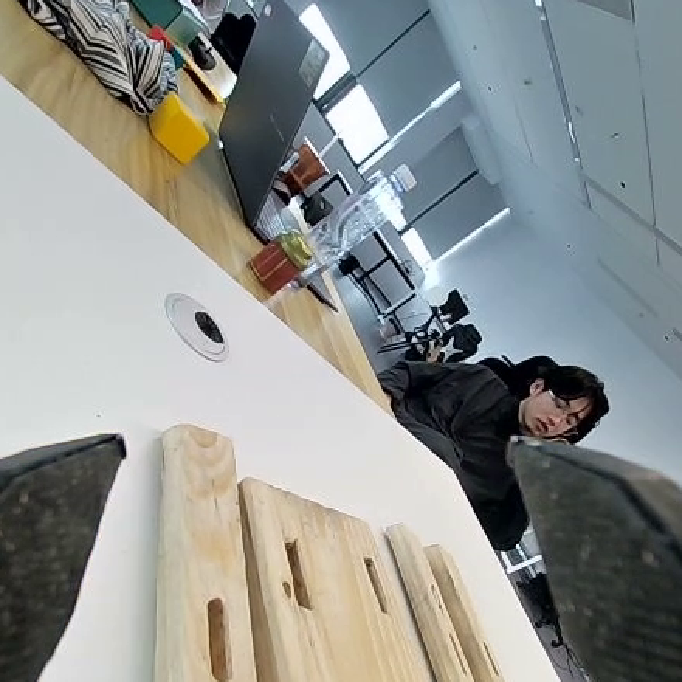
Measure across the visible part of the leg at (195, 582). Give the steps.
Physical span ≈ 3.7 cm
Opposite edges: (157, 582), (245, 582)
Apparent span = 245 - 157 = 88 px
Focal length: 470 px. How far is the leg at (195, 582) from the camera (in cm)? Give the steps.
Depth = focal length × physical span / apparent span = 470 × 3.7 / 88 = 19.8 cm
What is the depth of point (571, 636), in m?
0.073
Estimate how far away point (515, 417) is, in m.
1.256
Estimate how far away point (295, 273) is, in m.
0.603
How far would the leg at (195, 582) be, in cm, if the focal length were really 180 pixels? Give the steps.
Depth = focal length × physical span / apparent span = 180 × 3.7 / 88 = 7.6 cm
